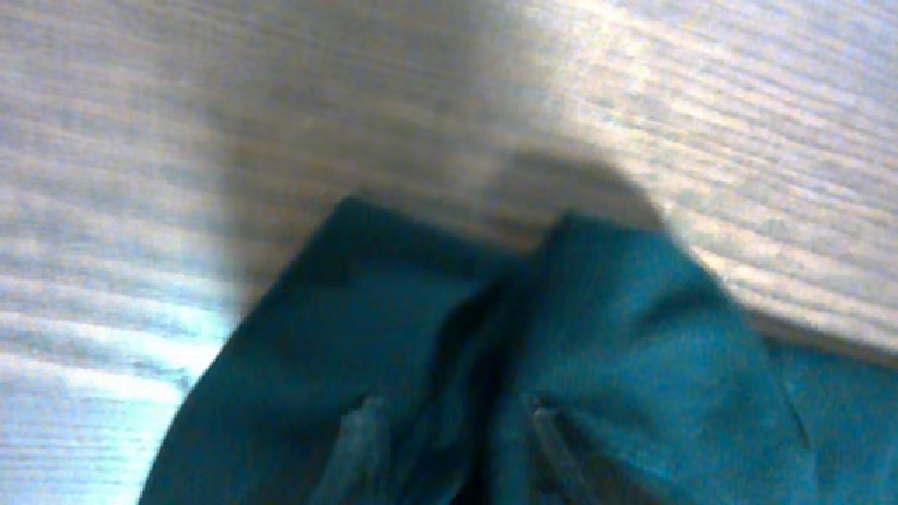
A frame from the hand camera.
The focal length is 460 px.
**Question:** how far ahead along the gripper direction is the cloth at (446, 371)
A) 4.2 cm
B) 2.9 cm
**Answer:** A) 4.2 cm

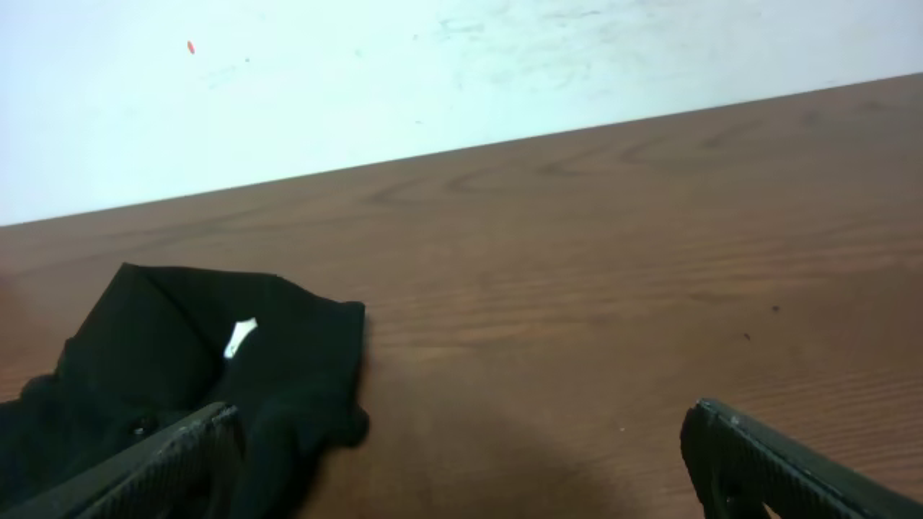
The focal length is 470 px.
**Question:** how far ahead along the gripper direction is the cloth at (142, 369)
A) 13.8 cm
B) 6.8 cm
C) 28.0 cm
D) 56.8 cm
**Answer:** A) 13.8 cm

